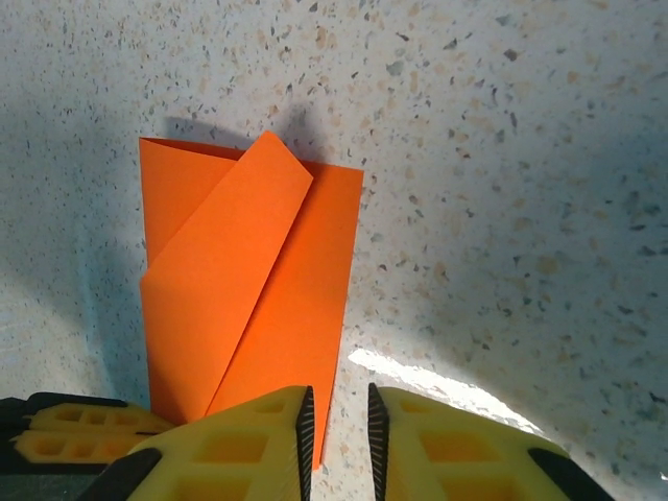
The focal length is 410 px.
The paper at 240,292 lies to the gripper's left.
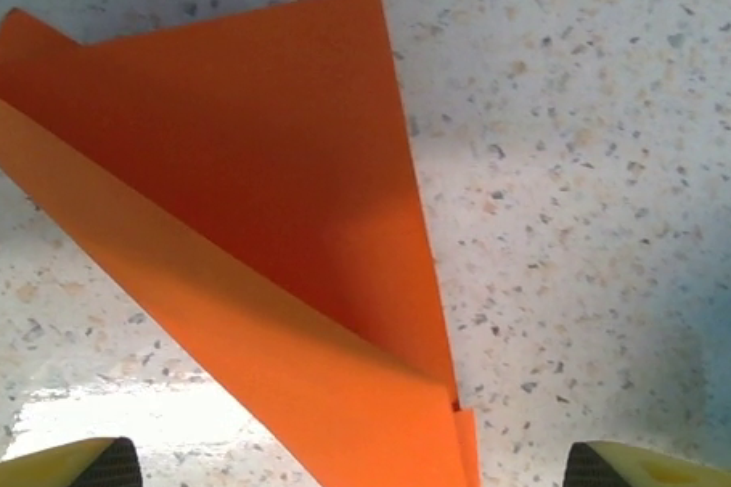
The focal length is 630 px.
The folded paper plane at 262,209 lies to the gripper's left.
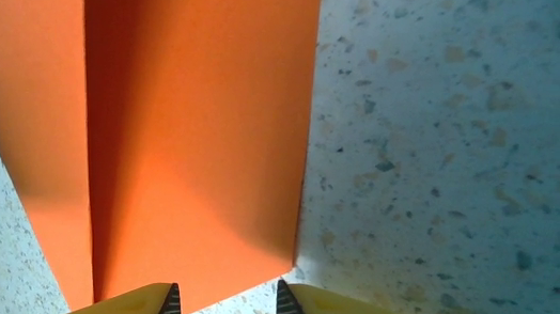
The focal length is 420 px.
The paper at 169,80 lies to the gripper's left.
